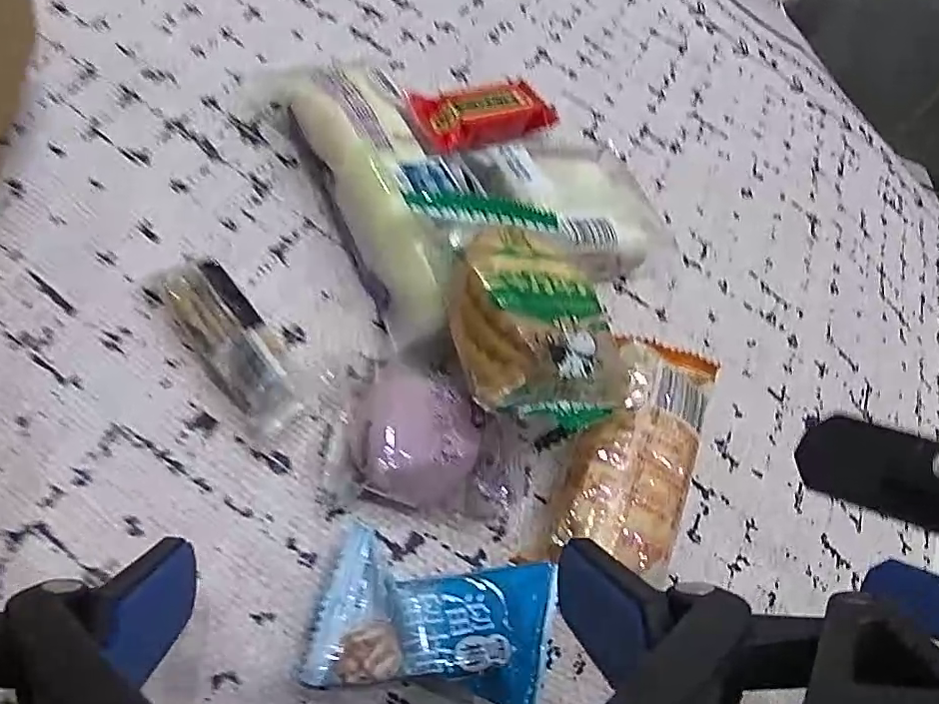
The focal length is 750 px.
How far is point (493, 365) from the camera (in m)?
0.204
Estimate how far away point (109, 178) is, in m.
0.240
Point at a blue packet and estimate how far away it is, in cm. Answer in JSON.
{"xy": [439, 640], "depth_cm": 17.0}
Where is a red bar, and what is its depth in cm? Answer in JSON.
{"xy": [479, 112], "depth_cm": 28.7}
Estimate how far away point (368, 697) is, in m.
0.186
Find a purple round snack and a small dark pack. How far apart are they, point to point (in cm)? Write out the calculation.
Purple round snack: at (419, 434), depth: about 20.2 cm
Small dark pack: at (228, 339), depth: about 20.8 cm
Offset in the image plane: about 6.0 cm
Depth offset = 20.8 - 20.2 = 0.6 cm
Total distance = sqrt(offset in the image plane^2 + depth offset^2) = sqrt(6.0^2 + 0.6^2) = 6.0 cm
